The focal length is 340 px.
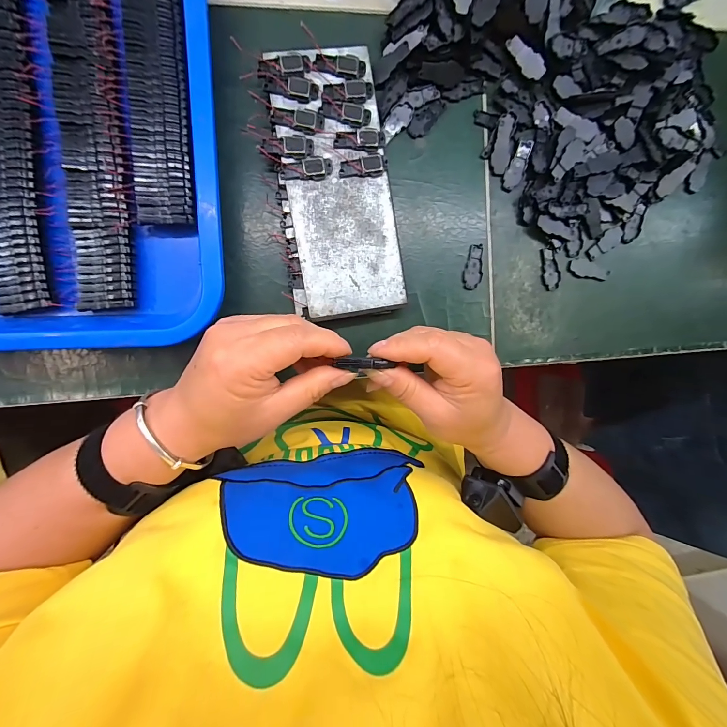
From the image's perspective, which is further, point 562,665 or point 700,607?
point 700,607

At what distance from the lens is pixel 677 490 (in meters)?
0.573

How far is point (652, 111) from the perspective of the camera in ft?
0.971

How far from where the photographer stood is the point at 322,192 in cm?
26.4

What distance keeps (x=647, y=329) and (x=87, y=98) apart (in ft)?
1.645

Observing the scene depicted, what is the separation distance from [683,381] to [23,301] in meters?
0.827

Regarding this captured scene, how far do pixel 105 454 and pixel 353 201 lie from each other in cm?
24.5

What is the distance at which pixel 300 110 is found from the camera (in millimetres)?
255

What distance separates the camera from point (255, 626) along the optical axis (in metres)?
0.177

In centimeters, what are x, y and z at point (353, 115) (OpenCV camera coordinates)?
(-0.8, -18.9, 26.0)

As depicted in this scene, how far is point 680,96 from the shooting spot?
303mm

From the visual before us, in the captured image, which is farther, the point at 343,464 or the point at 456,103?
the point at 456,103

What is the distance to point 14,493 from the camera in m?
0.227

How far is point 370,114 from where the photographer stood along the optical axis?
262 millimetres

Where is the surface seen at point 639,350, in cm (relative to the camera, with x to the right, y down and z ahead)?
(26.7, -1.2, 32.9)

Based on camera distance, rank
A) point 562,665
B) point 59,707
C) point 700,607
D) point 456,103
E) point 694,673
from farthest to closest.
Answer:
point 700,607 > point 456,103 > point 694,673 > point 562,665 > point 59,707

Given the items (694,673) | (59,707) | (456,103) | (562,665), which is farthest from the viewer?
(456,103)

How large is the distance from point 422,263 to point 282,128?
14.9 centimetres

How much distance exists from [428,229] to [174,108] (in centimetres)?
21.0

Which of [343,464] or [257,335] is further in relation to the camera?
[343,464]

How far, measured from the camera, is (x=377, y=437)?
30.2 centimetres

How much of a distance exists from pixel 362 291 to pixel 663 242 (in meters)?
0.295

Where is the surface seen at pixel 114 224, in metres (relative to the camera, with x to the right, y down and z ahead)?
(-0.179, -0.100, 0.245)
